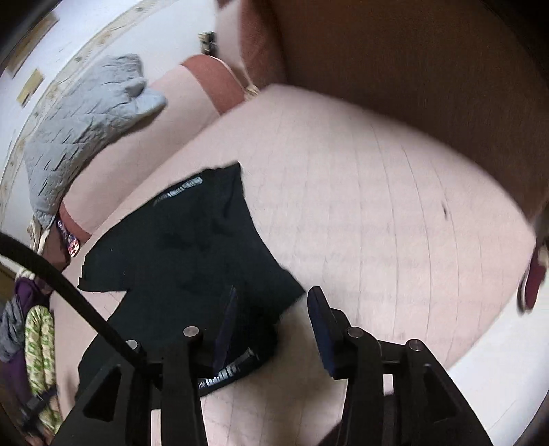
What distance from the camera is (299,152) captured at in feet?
1.035

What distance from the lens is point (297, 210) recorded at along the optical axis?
0.257 m

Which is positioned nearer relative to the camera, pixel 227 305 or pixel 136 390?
pixel 136 390

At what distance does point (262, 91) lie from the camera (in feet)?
1.741

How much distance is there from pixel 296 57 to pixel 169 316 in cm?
63.6

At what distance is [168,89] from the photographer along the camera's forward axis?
446 mm

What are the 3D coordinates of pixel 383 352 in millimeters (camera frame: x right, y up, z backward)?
(44, -47, -66)

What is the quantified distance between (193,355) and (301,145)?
0.331 m

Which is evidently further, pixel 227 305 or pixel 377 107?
pixel 377 107

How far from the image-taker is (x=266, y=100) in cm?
48.8

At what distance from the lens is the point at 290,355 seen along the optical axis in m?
0.178

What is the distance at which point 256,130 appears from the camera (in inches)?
16.11

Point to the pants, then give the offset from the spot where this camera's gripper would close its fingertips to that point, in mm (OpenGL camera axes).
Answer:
[192,247], offset (-118, 18, -165)

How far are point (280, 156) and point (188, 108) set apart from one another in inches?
14.77

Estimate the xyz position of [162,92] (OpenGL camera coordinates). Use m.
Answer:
(-0.318, 0.412, -0.444)

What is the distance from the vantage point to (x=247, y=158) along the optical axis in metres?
0.363

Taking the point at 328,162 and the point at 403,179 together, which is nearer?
the point at 403,179

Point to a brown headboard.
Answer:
(429,86)

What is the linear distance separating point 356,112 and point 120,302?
1.869 feet
